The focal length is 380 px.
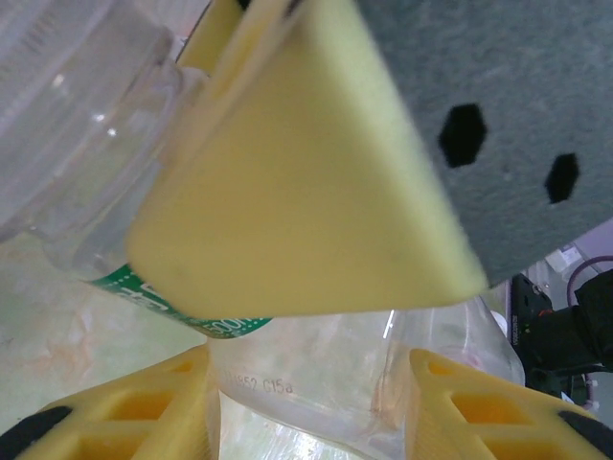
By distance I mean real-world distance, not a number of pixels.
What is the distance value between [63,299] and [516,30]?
0.247 metres

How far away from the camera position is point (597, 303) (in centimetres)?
37.2

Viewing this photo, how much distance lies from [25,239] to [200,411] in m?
0.206

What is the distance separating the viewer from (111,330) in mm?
219

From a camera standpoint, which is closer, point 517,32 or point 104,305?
point 517,32

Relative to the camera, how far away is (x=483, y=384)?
7.2cm

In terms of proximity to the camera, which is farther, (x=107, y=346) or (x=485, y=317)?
(x=485, y=317)

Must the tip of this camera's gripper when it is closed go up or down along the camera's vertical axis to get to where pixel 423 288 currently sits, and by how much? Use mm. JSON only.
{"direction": "up", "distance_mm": 24}

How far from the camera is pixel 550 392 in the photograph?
1.333ft

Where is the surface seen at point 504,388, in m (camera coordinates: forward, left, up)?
(0.070, -0.037, -0.030)

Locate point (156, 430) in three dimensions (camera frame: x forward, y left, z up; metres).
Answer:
(0.058, 0.023, -0.031)

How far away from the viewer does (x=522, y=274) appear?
0.524 metres

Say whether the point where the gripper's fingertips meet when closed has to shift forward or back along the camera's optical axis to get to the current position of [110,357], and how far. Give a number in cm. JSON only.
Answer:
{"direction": "forward", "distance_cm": 11.7}

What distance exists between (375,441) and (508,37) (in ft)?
0.979

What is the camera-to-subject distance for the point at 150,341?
0.228m

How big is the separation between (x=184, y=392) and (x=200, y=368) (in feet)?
0.033

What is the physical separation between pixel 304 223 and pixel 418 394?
0.177 ft

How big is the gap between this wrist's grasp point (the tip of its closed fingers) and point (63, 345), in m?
0.175

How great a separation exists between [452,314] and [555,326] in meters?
0.125

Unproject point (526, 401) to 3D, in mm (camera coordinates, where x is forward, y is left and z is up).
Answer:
(66, -39, -30)

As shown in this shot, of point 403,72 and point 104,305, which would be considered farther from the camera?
point 104,305

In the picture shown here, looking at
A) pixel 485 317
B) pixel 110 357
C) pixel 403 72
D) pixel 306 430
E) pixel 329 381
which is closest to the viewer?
pixel 403 72

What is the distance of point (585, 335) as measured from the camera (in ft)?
1.267

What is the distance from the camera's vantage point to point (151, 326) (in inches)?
9.16

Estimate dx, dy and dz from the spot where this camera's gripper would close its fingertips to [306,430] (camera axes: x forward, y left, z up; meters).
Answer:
(0.157, 0.001, -0.105)

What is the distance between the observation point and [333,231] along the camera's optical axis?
37 mm

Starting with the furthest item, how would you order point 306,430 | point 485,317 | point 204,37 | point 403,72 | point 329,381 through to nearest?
point 485,317
point 329,381
point 306,430
point 204,37
point 403,72
